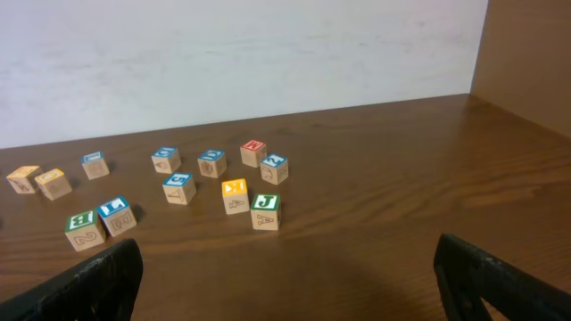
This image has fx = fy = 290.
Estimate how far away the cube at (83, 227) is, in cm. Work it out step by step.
True size ≈ 4.0 cm
Edge pixels: (79, 214), (90, 247)
Size in the image = √((90 - 79)² + (247 - 214)²) = 35 px
Distance = focal length × true size / size in the image = 290 × 4.0 / 35 = 33.1 cm
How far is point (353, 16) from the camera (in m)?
0.55
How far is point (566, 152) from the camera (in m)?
0.42
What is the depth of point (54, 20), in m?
0.48
